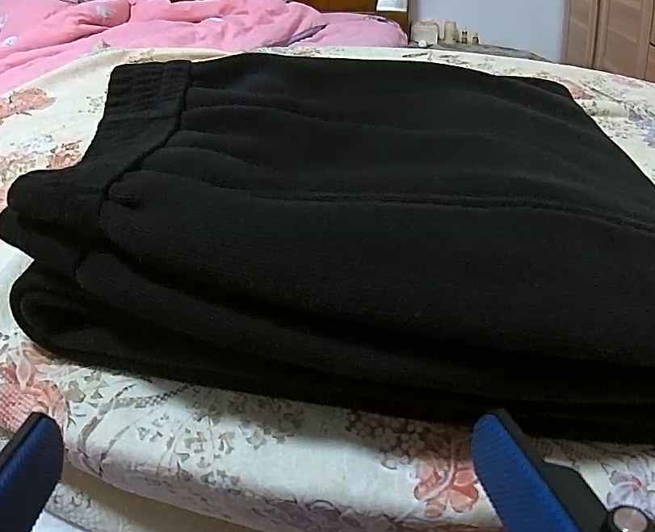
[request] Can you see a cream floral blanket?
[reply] yes
